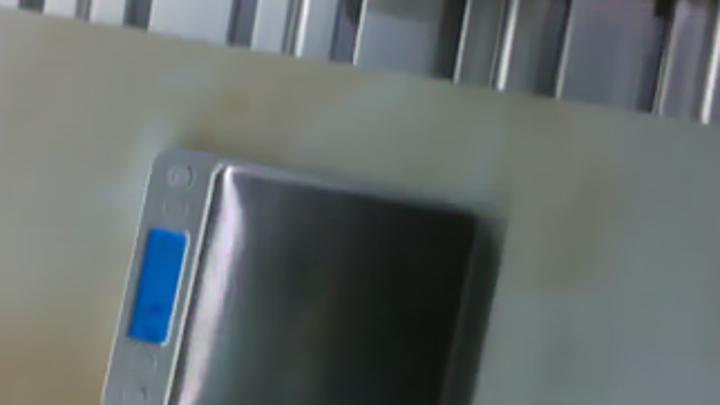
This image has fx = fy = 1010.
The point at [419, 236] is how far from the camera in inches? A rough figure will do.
Approximately 15 in.
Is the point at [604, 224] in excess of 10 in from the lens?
Yes.
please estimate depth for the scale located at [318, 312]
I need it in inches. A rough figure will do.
Approximately 15 in.
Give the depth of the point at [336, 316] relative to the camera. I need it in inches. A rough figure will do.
Approximately 15 in.
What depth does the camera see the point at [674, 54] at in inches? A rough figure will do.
Approximately 15 in.
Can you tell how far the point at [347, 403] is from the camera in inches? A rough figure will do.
Approximately 15 in.
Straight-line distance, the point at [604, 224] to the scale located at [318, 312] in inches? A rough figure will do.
Approximately 5 in.
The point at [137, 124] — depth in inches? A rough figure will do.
Approximately 15 in.
